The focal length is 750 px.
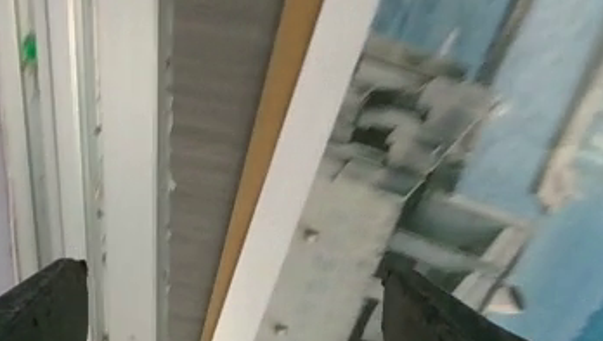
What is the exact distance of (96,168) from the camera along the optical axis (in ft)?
0.90

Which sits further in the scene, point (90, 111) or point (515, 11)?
point (90, 111)

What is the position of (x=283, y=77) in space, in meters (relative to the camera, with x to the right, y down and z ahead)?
(-0.006, -0.027, 0.221)

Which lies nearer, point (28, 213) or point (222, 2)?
point (222, 2)

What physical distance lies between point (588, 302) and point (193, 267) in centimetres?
12.9

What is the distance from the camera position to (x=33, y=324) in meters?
0.11

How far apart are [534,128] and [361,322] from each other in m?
0.09

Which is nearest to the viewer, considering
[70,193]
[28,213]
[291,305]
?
[291,305]

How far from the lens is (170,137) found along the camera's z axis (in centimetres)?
23.9

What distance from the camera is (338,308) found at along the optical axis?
0.26 m

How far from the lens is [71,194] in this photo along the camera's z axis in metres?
0.29

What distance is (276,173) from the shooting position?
0.777 ft

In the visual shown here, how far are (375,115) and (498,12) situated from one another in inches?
1.73

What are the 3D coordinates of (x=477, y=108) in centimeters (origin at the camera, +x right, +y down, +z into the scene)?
(4.9, -1.7, 21.5)

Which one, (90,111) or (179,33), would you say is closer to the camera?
(179,33)

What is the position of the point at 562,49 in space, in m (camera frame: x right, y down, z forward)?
(0.068, -0.032, 0.203)

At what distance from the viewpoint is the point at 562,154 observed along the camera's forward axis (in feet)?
0.71

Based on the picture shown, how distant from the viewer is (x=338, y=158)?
23.0 centimetres

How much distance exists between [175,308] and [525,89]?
14.5 cm

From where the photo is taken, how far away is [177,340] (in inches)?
11.05

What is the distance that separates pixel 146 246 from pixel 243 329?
0.161 ft

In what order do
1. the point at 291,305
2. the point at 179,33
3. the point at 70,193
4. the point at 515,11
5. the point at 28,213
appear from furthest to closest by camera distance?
the point at 28,213 > the point at 70,193 > the point at 291,305 > the point at 179,33 > the point at 515,11
